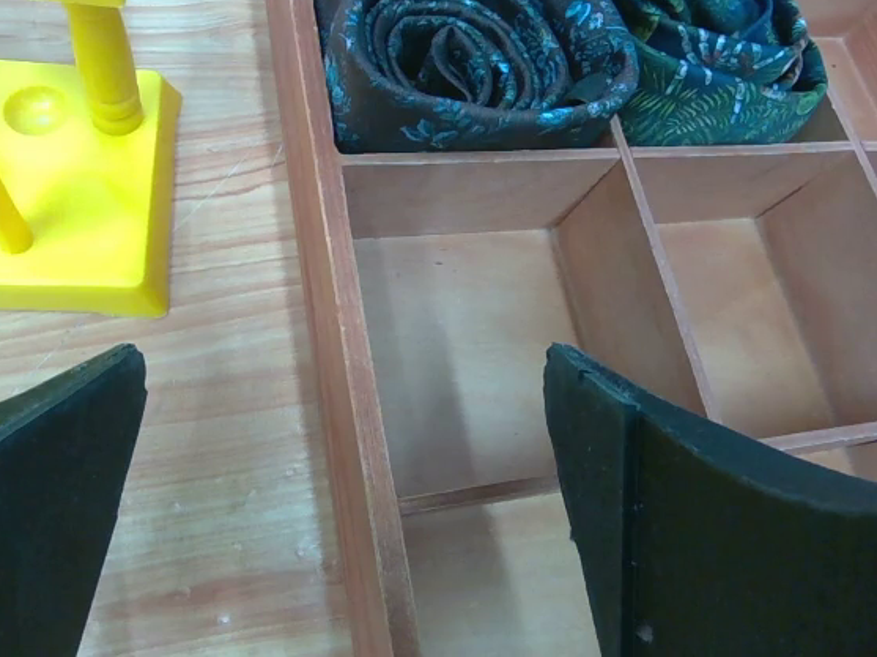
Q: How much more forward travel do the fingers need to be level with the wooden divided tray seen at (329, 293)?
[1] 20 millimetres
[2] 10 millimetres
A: [1] 20 millimetres
